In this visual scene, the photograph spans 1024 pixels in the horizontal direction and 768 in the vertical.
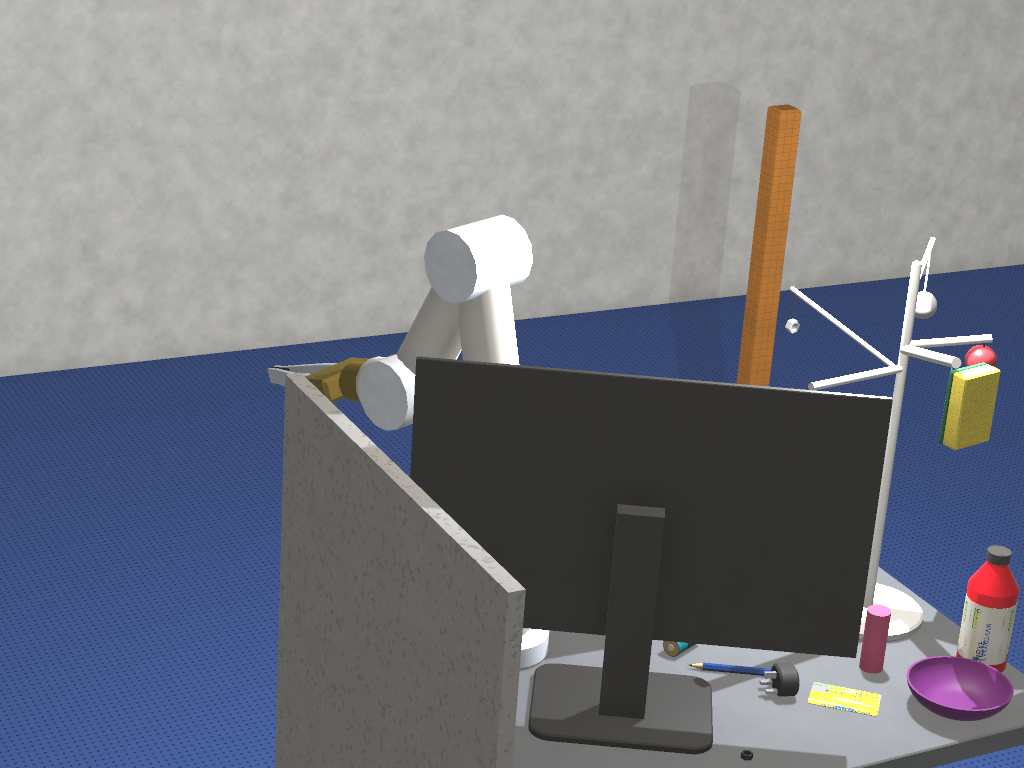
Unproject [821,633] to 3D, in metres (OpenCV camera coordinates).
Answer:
(0.367, 0.296, 2.639)

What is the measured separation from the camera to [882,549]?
4.75m

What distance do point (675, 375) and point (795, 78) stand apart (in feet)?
3.08

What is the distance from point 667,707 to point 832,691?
22.6 cm

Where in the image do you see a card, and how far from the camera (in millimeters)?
[844,699], 2761 millimeters

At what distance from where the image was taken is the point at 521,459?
2579 mm

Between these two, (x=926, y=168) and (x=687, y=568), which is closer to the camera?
(x=687, y=568)

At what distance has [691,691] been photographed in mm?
2737

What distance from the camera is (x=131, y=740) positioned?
3877 mm

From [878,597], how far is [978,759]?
1137 millimetres

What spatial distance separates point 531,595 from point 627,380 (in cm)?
30.0

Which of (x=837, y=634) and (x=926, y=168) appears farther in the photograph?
(x=926, y=168)

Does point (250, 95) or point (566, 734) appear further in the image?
point (250, 95)

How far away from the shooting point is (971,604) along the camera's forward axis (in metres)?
2.82

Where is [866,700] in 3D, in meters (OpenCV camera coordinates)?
(0.440, 0.393, 2.762)

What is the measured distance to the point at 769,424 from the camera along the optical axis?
2540 mm

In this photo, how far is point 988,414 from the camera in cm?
273.5

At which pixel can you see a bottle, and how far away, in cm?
(989, 611), 280.6 cm

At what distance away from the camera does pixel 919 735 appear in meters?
2.70
